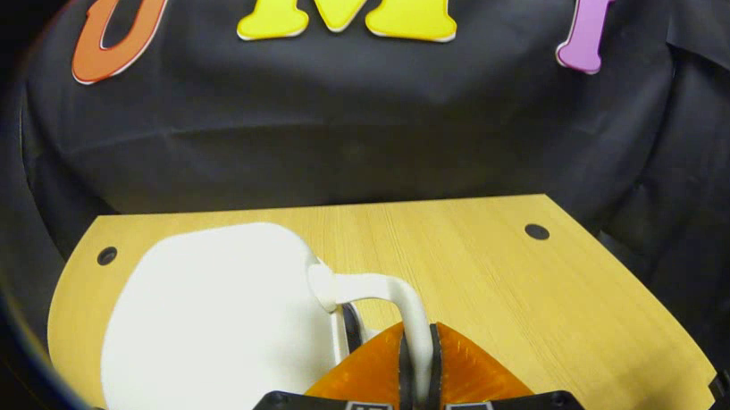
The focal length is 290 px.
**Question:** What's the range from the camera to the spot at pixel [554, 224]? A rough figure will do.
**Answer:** 0.50 meters

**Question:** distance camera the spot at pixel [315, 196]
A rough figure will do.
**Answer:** 0.53 meters

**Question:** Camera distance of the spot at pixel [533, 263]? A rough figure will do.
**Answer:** 0.41 meters

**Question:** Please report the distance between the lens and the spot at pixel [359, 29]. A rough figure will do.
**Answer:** 0.36 meters

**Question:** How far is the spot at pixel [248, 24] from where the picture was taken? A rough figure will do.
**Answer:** 0.33 meters

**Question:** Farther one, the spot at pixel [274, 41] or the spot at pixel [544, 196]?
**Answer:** The spot at pixel [544, 196]

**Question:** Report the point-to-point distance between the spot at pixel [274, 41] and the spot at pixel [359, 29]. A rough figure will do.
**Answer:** 0.13 meters

